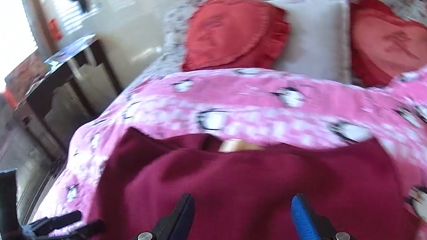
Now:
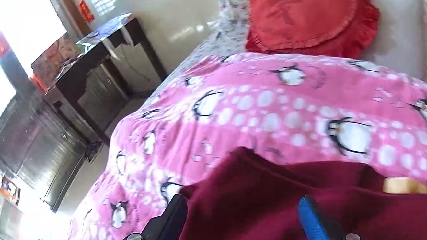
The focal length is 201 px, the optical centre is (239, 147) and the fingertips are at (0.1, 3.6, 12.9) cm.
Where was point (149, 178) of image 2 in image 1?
[93, 165]
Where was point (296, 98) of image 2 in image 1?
[182, 100]
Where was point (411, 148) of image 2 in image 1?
[255, 121]
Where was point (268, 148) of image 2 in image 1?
[158, 133]
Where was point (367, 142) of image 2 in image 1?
[221, 122]
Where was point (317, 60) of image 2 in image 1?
[210, 72]
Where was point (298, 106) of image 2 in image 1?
[181, 105]
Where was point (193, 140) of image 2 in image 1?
[119, 135]
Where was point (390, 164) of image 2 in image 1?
[235, 134]
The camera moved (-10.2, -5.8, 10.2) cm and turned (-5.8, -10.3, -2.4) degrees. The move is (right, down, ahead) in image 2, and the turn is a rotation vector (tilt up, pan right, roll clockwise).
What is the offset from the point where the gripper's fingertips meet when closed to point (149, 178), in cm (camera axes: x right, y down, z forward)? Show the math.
Same point in image 1: (93, 165)
Lens distortion: large, but it mostly cancels out here
Without the rotation = (93, 165) rotated by (5.8, 10.3, 2.4) degrees = (142, 139)
Disparity in y = 139 - 178 = -39 px
Pixels from centre = 139 - 147 = -8 px
Depth = (focal length × move down - pixels from centre × move ahead) / disparity = (201 × (-5.8) - (-8) × 10.2) / (-39) = (-1165.8 - (-81.6)) / (-39) = -1084.2 / (-39) = 27.8 cm
Right of the camera ≈ -13.7 cm
Down from the camera ≈ 4.8 cm
Offset = (right, down, depth) - fingertips = (-13.7, 4.8, 27.8) - (0.1, 3.6, 12.9) = (-13.8, 1.2, 14.9) cm
Between the fingers? no
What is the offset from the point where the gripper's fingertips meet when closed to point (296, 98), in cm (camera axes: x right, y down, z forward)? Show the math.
Same point in image 1: (182, 100)
Lens distortion: too large to triangulate
Depth by eye ≈ 22.4 cm
Right of the camera ≈ 6.7 cm
Down from the camera ≈ -5.8 cm
Offset = (right, down, depth) - fingertips = (6.7, -5.8, 22.4) - (0.1, 3.6, 12.9) = (6.6, -9.4, 9.5) cm
Between the fingers? no
